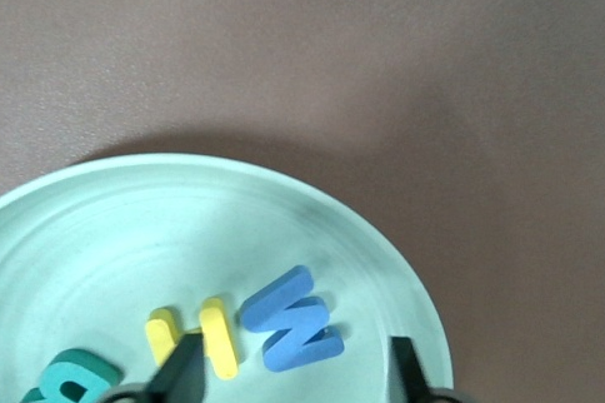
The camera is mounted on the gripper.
fingertip approach offset of the blue zigzag letter at (303, 341) (cm): 2.6
the pale mint green plate at (66, 263) depth (from camera) (cm): 17.8
the pale mint green plate at (66, 263) offset from gripper (L/R) (cm; positive means left): 8.6
